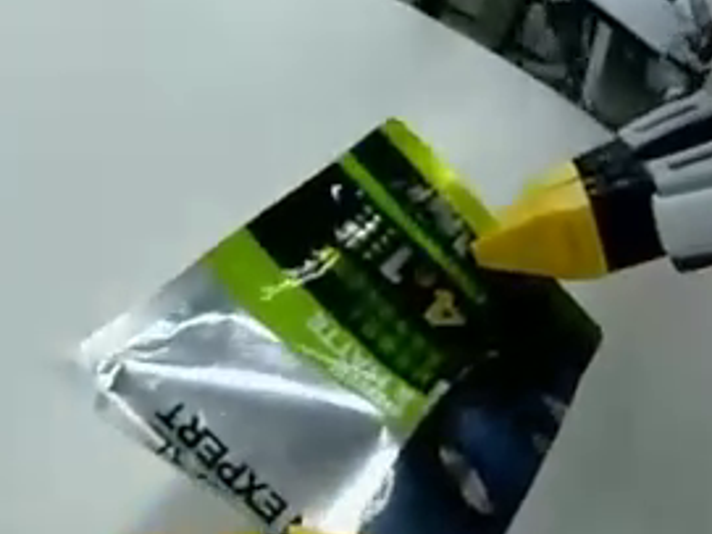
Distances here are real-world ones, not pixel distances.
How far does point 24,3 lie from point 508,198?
0.417 meters

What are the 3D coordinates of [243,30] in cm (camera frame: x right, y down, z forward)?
(-8.7, -19.4, 41.8)

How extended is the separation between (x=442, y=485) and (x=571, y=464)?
0.499ft

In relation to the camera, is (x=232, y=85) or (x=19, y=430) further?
(x=232, y=85)

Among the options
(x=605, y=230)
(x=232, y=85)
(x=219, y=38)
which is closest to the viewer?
(x=605, y=230)

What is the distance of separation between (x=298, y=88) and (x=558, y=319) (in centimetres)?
26.6

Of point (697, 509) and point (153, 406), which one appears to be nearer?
point (153, 406)

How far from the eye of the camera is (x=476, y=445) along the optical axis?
0.153 m

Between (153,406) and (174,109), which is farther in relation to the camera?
(174,109)

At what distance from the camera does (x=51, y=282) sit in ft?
0.752

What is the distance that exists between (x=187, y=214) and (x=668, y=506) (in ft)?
1.038

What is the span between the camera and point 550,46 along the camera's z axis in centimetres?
207.3

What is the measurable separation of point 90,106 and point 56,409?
0.663ft

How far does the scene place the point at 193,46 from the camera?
0.383m

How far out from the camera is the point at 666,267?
0.402m

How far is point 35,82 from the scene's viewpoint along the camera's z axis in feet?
1.017

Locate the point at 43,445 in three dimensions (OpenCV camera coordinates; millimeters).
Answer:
(-121, 70, 184)

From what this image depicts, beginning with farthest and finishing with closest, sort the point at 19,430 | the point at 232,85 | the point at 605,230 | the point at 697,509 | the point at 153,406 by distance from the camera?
the point at 232,85 → the point at 697,509 → the point at 19,430 → the point at 605,230 → the point at 153,406

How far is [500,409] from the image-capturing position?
0.164 meters

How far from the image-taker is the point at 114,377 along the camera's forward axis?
0.397 ft

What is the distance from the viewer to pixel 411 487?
0.139m

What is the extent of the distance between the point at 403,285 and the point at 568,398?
0.227 feet

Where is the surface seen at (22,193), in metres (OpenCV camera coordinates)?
(-0.175, -0.041, 0.254)
